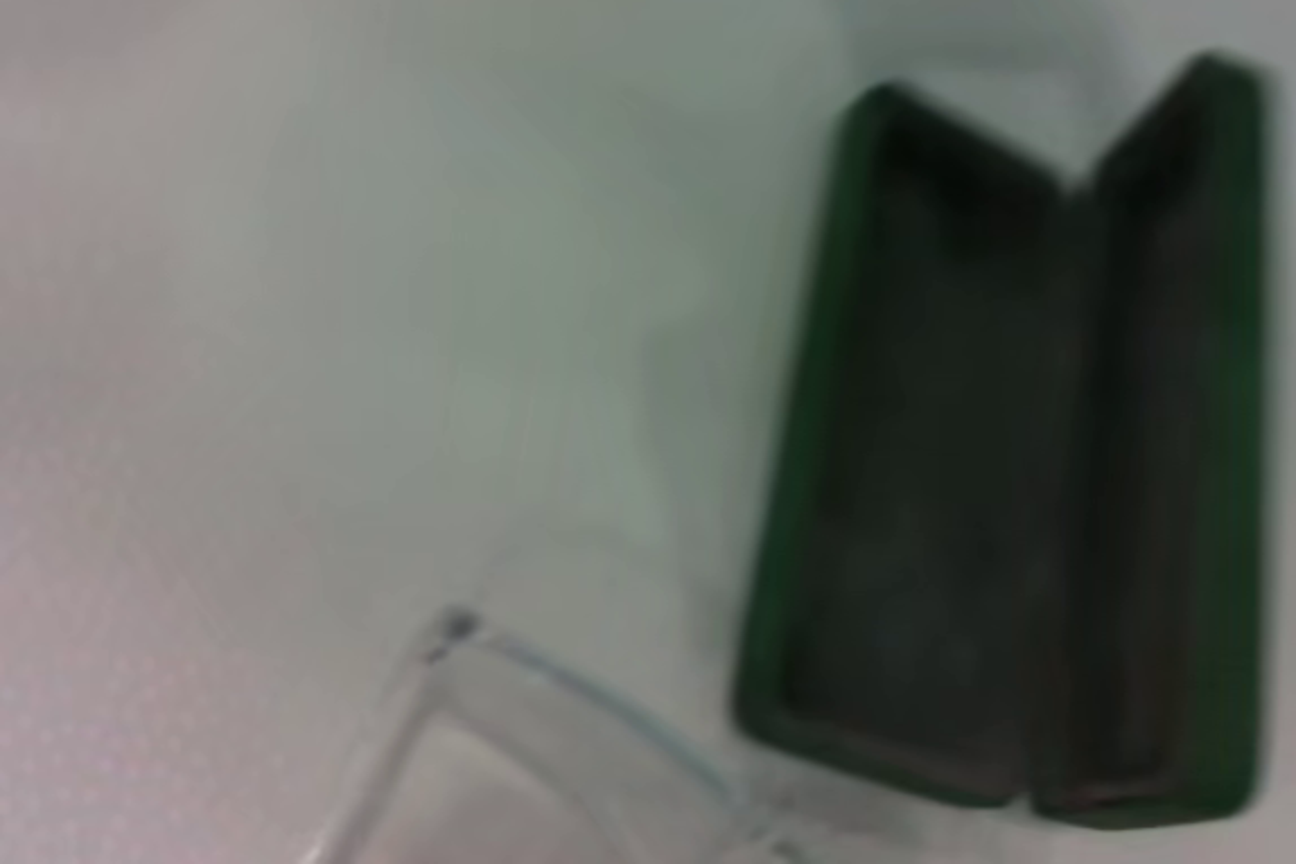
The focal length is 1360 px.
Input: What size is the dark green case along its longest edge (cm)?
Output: 15.9 centimeters.
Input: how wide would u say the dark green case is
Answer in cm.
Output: About 9.9 centimeters, judging by the image.
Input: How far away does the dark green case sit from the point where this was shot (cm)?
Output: Close to 32.5 centimeters.
